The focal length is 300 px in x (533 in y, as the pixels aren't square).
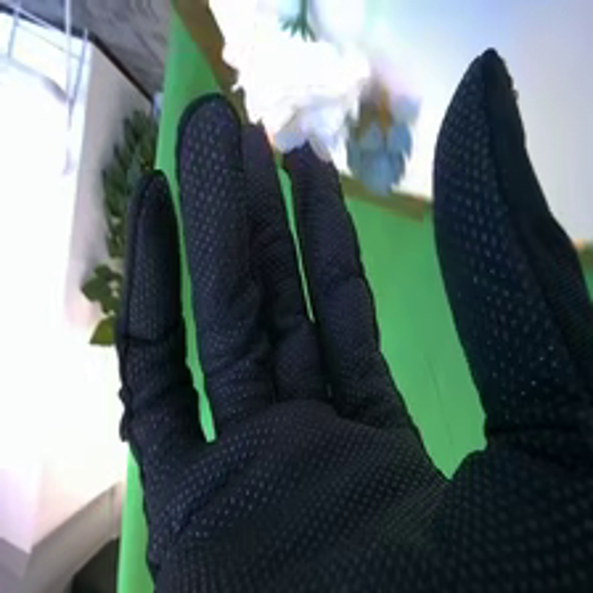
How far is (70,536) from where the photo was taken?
2194 mm

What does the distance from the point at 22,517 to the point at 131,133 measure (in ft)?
5.096

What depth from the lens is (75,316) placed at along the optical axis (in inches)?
77.92

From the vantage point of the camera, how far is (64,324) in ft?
6.303

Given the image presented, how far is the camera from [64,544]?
7.088 ft

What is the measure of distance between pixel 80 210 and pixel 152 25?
2.753 ft

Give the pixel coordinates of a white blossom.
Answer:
(297, 86)

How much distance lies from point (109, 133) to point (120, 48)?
33.0cm

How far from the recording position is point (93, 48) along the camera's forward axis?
187.0 cm

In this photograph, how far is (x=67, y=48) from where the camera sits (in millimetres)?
1807

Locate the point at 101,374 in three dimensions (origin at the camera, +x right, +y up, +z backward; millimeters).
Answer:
(-1488, -340, -2236)

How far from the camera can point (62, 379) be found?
1.958 m

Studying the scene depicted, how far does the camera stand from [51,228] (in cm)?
185.9

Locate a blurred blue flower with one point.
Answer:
(379, 138)

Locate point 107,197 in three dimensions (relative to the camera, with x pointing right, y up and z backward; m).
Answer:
(-1.339, 0.381, -2.069)

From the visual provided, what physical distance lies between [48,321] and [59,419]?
1.302 ft
